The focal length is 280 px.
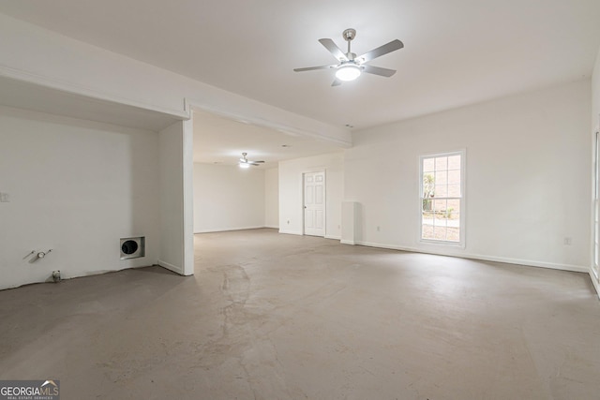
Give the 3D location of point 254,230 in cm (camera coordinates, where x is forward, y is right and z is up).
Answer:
(1069, -176, -119)

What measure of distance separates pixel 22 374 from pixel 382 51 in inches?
150

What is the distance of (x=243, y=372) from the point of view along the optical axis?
1854 millimetres

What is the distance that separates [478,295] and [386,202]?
3416 millimetres

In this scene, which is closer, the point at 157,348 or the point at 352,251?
the point at 157,348

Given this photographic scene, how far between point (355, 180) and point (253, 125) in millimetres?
3141

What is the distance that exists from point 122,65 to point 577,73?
20.6ft

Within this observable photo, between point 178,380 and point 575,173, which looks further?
point 575,173

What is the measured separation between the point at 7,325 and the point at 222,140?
5.00 meters

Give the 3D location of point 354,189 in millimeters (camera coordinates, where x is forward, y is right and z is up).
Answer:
(7199, 1427, 268)

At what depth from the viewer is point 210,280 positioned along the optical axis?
399cm

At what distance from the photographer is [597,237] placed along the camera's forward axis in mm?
3445

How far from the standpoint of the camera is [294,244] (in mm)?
7250

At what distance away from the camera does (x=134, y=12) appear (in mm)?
2656

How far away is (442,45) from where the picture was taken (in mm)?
3199

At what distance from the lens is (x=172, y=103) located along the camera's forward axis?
393 centimetres

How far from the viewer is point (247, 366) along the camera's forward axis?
6.29 ft

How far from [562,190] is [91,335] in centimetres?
650

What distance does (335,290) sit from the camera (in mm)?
3531

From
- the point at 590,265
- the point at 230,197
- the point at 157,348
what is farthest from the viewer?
the point at 230,197

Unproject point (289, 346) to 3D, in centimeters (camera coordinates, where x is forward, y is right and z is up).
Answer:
(219, -9, -116)

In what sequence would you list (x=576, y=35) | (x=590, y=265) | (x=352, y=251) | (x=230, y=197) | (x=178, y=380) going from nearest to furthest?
(x=178, y=380) → (x=576, y=35) → (x=590, y=265) → (x=352, y=251) → (x=230, y=197)
